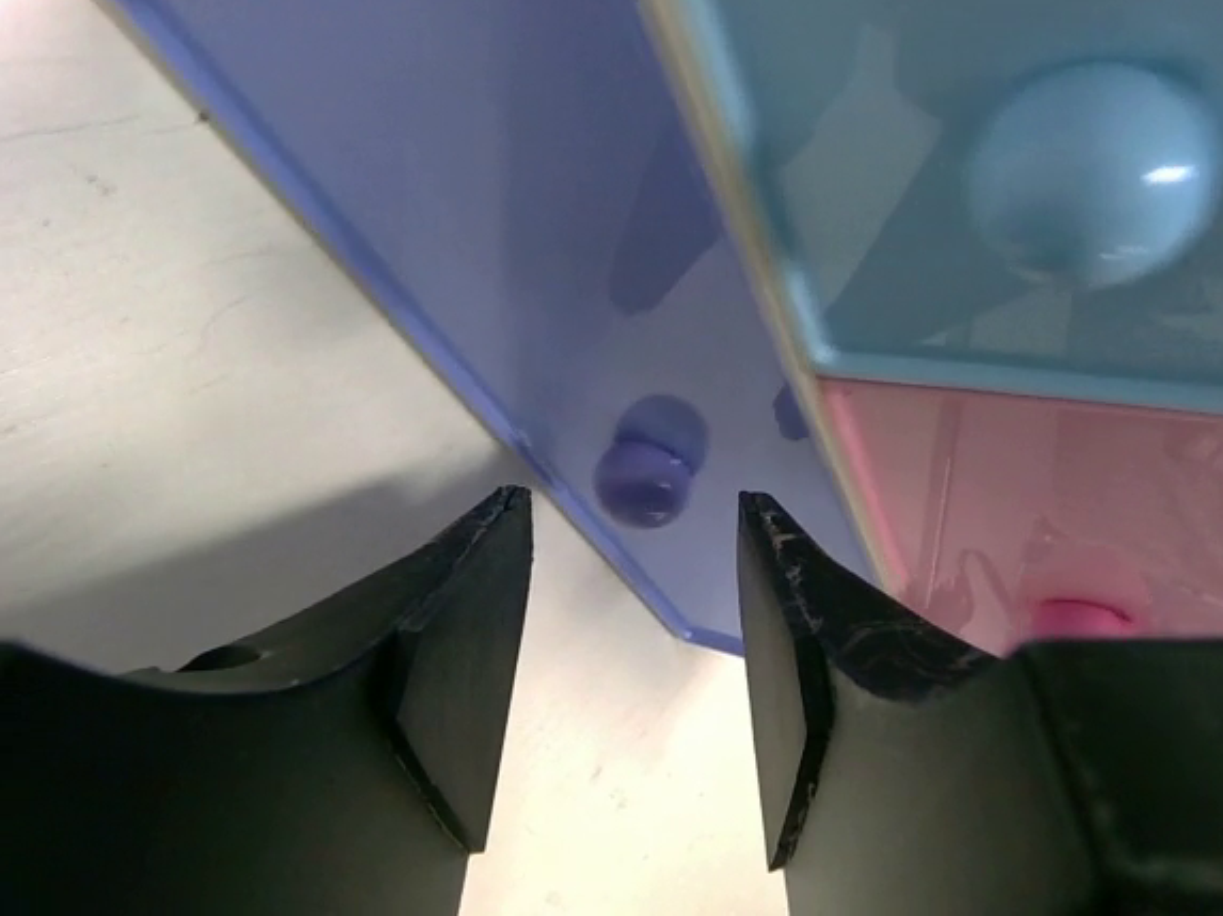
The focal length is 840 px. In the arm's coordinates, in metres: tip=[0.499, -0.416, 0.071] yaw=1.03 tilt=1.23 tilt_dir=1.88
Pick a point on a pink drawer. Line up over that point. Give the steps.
Pink drawer: at (1128, 509)
Going straight down, the gripper lands at: (444, 483)
Offset right in the image ≈ 0.004 m
Offset up in the image ≈ 0.007 m (measured in the arm's xy plane; from this camera angle, the point appears below the landing spot)
Image right, in the arm's axes = (cos(yaw), sin(yaw)) = (cos(1.03), sin(1.03)) = (0.515, 0.857)
Image up, in the arm's axes = (-sin(yaw), cos(yaw)) = (-0.857, 0.515)
Move = offset right * image right + offset up * image up = 0.004 * (0.515, 0.857) + 0.007 * (-0.857, 0.515) = (-0.004, 0.007) m
Target = tip + move = (0.499, -0.416) + (-0.004, 0.007) = (0.495, -0.409) m
Length of the move = sqrt((-0.004)^2 + 0.007^2) = 0.008 m
Lined up to begin with (within 0.02 m)? 0.008 < 0.02, so yes
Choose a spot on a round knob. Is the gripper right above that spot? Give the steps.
Round knob: at (643, 481)
Going straight down, the gripper lands at: (444, 483)
Offset right in the image ≈ 0.005 m
Offset up in the image ≈ 0.004 m
Image right, in the arm's axes = (cos(yaw), sin(yaw)) = (cos(1.03), sin(1.03)) = (0.515, 0.857)
Image up, in the arm's axes = (-sin(yaw), cos(yaw)) = (-0.857, 0.515)
Move = offset right * image right + offset up * image up = 0.005 * (0.515, 0.857) + 0.004 * (-0.857, 0.515) = (-0.001, 0.006) m
Target = tip + move = (0.499, -0.416) + (-0.001, 0.006) = (0.498, -0.410) m
Length of the move = sqrt((-0.001)^2 + 0.006^2) = 0.006 m
Lined up (within 0.02 m)? 0.006 < 0.02, so yes
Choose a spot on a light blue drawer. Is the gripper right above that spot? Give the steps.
Light blue drawer: at (955, 22)
Going straight down, the gripper lands at: (444, 483)
Offset right in the image ≈ -0.048 m (measured in the arm's xy plane; from this camera angle, the point appears right of the landing spot)
Offset up in the image ≈ 0.058 m
Image right, in the arm's axes = (cos(yaw), sin(yaw)) = (cos(1.03), sin(1.03)) = (0.515, 0.857)
Image up, in the arm's axes = (-sin(yaw), cos(yaw)) = (-0.857, 0.515)
Move = offset right * image right + offset up * image up = -0.048 * (0.515, 0.857) + 0.058 * (-0.857, 0.515) = (-0.074, -0.011) m
Target = tip + move = (0.499, -0.416) + (-0.074, -0.011) = (0.425, -0.427) m
Length of the move = sqrt((-0.074)^2 + (-0.011)^2) = 0.075 m
Lined up (within 0.02 m)? 0.075 >= 0.02, so no
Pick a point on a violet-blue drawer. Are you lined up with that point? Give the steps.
Violet-blue drawer: at (423, 167)
Going straight down, the gripper lands at: (444, 483)
Offset right in the image ≈ -0.038 m
Offset up in the image ≈ 0.054 m
Image right, in the arm's axes = (cos(yaw), sin(yaw)) = (cos(1.03), sin(1.03)) = (0.515, 0.857)
Image up, in the arm's axes = (-sin(yaw), cos(yaw)) = (-0.857, 0.515)
Move = offset right * image right + offset up * image up = -0.038 * (0.515, 0.857) + 0.054 * (-0.857, 0.515) = (-0.066, -0.005) m
Target = tip + move = (0.499, -0.416) + (-0.066, -0.005) = (0.433, -0.421) m
Length of the move = sqrt((-0.066)^2 + (-0.005)^2) = 0.066 m
Lined up (within 0.02 m)? 0.066 >= 0.02, so no
